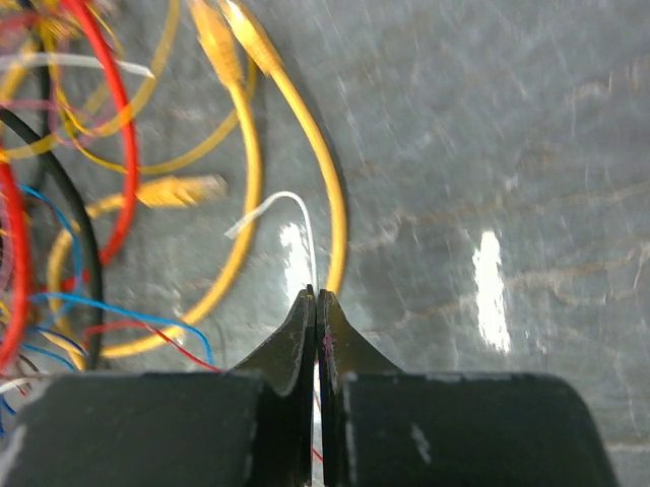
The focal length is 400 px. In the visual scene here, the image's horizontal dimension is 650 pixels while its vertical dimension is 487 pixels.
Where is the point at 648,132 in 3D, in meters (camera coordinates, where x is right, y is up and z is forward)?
(0.120, 0.041, 0.145)

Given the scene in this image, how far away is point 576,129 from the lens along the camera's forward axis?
0.152 meters

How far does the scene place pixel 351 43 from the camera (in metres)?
0.173

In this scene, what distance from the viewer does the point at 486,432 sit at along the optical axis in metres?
0.031

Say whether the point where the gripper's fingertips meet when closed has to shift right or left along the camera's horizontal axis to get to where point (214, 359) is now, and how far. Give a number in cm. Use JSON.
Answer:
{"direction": "left", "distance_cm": 5.3}

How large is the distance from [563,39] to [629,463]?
0.167 metres

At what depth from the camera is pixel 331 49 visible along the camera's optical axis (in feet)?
0.575

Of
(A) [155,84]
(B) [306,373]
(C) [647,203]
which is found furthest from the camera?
(A) [155,84]

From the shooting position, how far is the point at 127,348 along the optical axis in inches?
8.08

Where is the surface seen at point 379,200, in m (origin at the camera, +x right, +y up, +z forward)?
(0.025, 0.019, 0.174)

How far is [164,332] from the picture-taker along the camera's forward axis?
0.676ft

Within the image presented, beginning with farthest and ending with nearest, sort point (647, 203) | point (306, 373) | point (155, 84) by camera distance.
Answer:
point (155, 84) → point (647, 203) → point (306, 373)

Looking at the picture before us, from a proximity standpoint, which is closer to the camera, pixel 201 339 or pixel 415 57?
pixel 415 57

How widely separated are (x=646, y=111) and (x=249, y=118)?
156 millimetres

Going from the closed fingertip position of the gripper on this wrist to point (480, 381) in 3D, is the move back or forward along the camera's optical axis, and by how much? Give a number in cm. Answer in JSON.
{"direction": "back", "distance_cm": 11.6}

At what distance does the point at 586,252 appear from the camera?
0.504 ft

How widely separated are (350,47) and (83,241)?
0.507 ft

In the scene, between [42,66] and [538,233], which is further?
[42,66]

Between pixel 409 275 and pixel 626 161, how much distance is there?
9.2 cm

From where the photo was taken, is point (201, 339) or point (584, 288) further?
point (201, 339)

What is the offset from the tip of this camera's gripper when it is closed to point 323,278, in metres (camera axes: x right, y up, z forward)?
(0.002, 0.005, 0.035)

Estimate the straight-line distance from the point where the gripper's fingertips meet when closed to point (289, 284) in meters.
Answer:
0.042

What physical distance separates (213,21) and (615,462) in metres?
0.241

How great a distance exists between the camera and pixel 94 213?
20.9cm

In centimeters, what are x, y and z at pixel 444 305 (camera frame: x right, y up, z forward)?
(5.2, -2.6, 17.0)

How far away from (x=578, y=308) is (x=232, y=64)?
174 millimetres

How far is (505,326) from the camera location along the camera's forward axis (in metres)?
0.164
